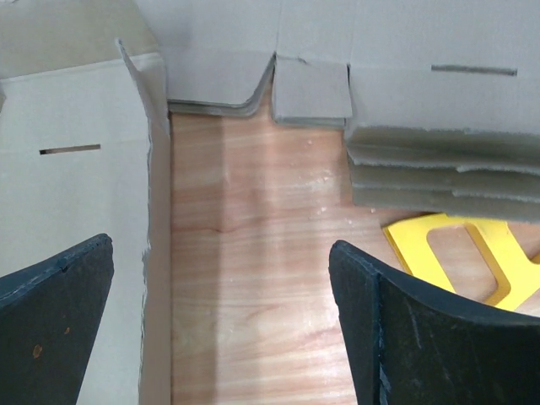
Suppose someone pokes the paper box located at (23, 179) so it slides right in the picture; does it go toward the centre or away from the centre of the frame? toward the centre
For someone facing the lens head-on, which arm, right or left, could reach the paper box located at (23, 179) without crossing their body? right
